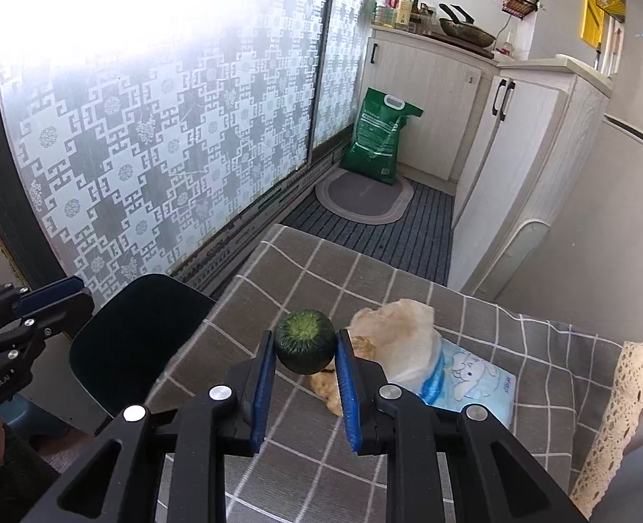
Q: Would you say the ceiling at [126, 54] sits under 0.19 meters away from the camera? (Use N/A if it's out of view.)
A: N/A
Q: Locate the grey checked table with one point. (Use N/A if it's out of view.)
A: [306, 487]
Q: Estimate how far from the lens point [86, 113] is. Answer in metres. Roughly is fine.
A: 0.25 meters
